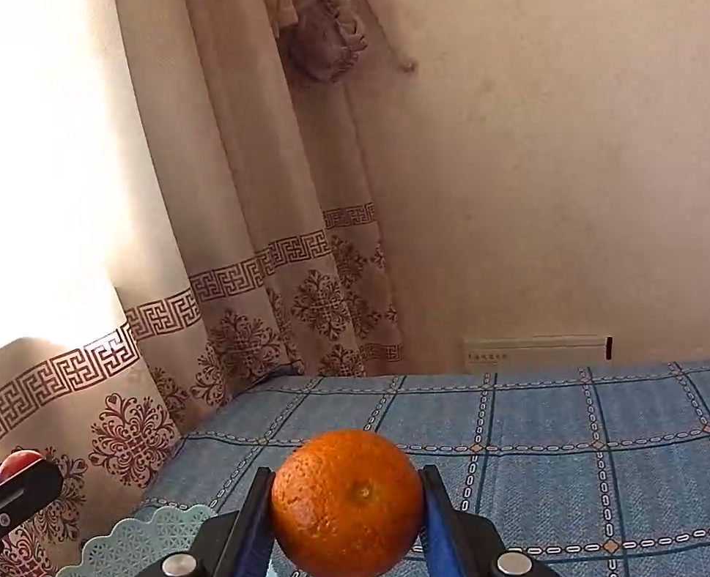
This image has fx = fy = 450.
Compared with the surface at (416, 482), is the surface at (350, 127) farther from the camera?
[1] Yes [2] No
[1] Yes
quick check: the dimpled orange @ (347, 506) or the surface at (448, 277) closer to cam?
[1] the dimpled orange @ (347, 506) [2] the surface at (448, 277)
[1] the dimpled orange @ (347, 506)
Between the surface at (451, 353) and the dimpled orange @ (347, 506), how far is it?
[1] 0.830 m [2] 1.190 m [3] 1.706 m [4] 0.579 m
[2] 1.190 m
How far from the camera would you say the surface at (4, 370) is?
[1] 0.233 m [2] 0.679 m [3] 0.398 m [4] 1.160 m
[3] 0.398 m
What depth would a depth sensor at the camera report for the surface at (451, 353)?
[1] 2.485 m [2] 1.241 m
[2] 1.241 m
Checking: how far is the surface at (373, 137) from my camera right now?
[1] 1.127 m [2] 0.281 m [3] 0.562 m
[1] 1.127 m
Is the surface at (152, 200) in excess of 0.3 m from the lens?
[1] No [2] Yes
[2] Yes
